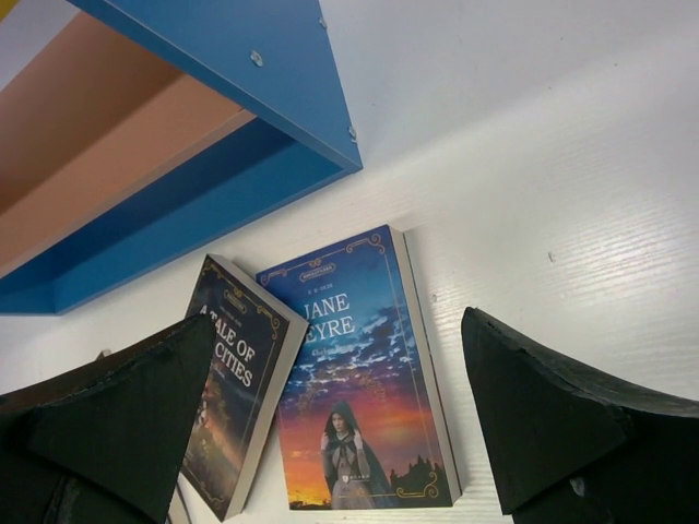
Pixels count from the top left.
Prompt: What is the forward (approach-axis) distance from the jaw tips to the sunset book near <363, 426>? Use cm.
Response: 3.3 cm

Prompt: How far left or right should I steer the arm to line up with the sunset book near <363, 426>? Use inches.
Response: Right by 0.6 in

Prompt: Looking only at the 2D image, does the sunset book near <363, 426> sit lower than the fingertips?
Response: Yes

